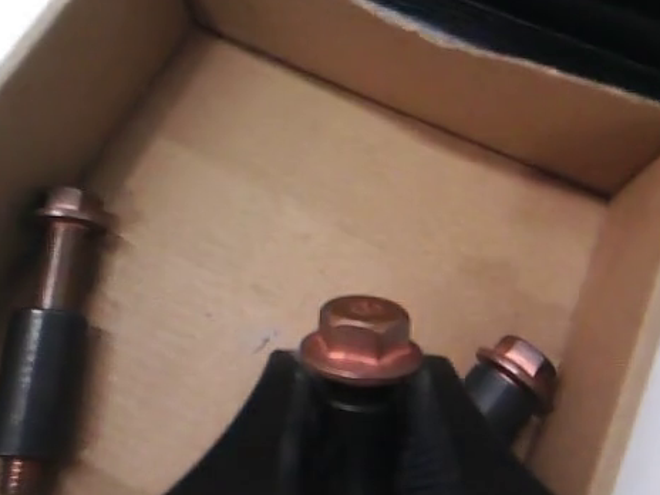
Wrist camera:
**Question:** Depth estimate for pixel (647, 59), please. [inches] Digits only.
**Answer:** 9

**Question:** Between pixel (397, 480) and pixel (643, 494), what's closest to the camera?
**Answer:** pixel (397, 480)

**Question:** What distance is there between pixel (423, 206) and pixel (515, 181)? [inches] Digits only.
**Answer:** 1

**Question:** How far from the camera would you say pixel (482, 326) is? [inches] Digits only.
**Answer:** 7

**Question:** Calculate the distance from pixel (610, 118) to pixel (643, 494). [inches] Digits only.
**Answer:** 4

